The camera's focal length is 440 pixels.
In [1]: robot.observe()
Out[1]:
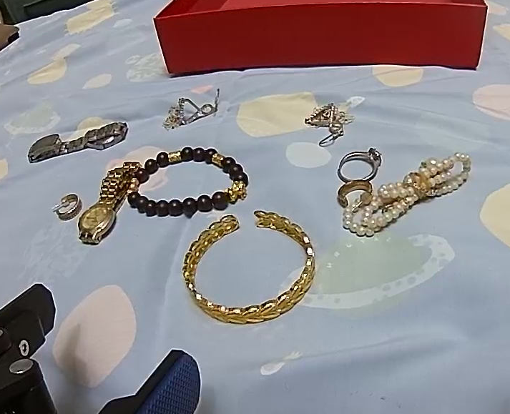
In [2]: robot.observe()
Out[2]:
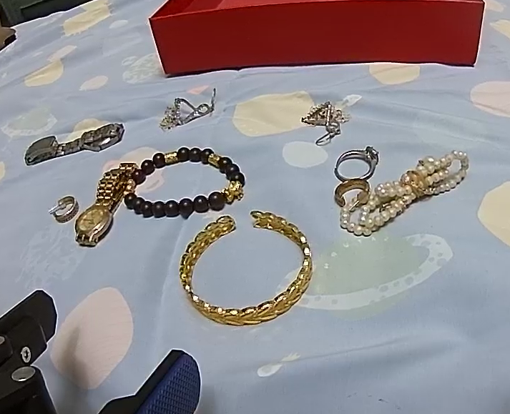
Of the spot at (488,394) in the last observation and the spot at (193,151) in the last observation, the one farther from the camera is the spot at (193,151) in the last observation.
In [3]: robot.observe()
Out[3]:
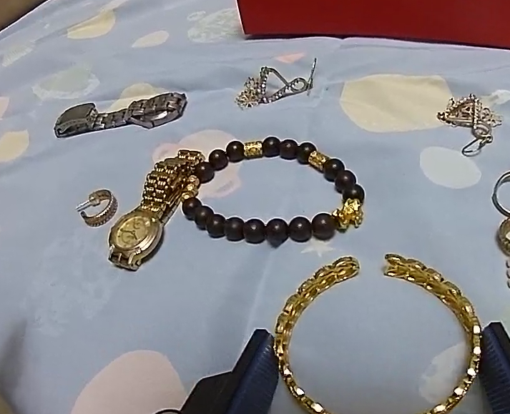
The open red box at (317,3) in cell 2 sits 28.1cm from the camera.
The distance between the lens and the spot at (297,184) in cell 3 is 16.9cm.
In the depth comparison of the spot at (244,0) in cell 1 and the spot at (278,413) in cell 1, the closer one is the spot at (278,413) in cell 1.
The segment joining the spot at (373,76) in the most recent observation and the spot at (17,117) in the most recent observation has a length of 23.8cm.
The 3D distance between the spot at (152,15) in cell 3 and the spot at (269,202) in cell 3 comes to 24.6cm.
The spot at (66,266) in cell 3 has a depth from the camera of 17.1cm.
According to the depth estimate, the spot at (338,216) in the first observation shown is 20.6cm from the camera.
